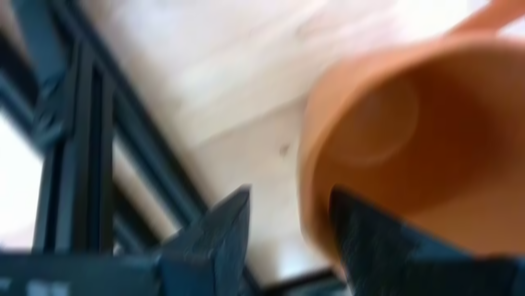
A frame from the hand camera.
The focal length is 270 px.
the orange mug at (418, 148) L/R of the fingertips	Right
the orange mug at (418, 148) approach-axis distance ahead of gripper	58 millimetres
